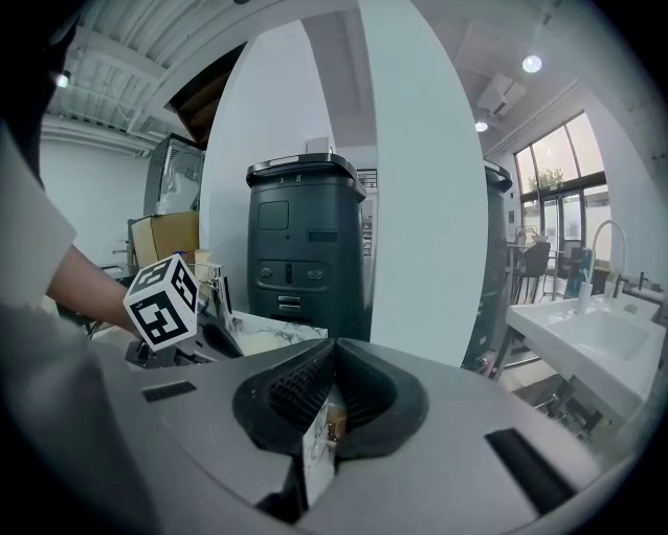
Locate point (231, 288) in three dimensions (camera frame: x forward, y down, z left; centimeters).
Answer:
(80.1, 12.0, 57.4)

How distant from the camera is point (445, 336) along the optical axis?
262mm

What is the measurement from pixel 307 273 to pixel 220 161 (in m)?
0.752

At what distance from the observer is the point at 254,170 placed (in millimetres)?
581

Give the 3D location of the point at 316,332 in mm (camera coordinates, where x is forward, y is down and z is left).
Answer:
(302, 129, 34)

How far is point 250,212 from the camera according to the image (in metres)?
0.689

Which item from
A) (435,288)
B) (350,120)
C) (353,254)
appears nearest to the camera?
(435,288)

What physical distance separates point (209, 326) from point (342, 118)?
5.352 meters

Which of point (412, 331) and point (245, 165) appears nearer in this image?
point (412, 331)

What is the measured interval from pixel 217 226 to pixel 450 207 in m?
0.927

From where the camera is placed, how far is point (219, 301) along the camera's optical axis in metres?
0.288

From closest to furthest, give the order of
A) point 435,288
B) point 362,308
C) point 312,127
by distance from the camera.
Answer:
point 435,288 → point 362,308 → point 312,127

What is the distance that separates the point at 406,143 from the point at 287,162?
1.601ft

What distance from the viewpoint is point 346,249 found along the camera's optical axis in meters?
0.643

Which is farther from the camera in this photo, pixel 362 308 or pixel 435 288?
pixel 362 308

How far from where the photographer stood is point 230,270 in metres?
0.793

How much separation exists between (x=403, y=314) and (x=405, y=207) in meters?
0.190

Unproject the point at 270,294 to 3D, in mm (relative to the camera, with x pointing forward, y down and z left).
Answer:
(690, 125, 289)

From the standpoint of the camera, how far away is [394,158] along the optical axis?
231mm

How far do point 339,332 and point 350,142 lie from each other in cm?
564.2

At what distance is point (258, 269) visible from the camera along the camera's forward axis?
0.693 m

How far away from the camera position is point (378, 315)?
28.4 centimetres
